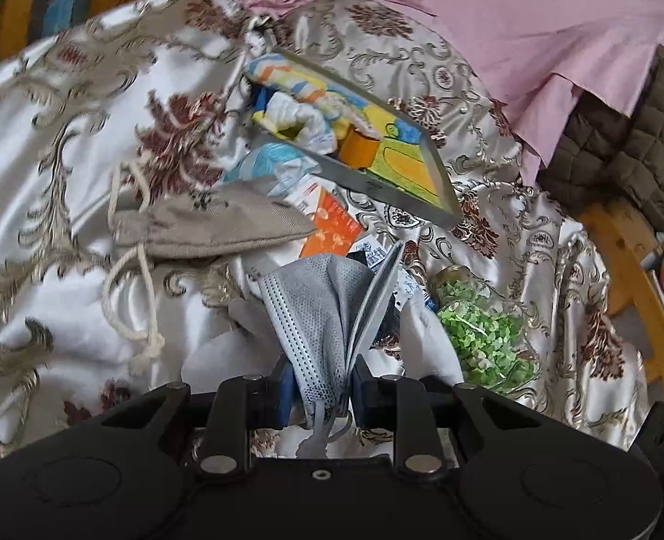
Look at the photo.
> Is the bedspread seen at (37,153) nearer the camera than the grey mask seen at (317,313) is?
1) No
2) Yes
1
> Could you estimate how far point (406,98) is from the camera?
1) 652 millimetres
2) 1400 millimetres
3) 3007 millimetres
1
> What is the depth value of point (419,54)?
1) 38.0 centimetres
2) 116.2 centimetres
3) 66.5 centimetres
3
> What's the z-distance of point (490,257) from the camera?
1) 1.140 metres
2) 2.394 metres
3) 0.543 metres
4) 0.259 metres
3
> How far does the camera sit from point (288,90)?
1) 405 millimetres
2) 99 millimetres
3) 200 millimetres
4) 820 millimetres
1
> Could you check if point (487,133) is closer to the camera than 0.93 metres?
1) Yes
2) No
1
